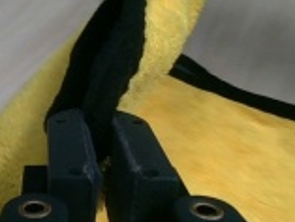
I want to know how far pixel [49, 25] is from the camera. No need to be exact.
I'd estimate 27 centimetres.
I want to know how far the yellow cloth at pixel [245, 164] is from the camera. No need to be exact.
I'd estimate 25 centimetres.
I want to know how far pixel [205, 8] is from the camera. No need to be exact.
I'd estimate 36 centimetres.
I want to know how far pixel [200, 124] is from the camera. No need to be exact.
I'd estimate 25 centimetres.
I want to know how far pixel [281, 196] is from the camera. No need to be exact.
I'd estimate 24 centimetres.
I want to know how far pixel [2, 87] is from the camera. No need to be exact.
I'd estimate 22 centimetres.
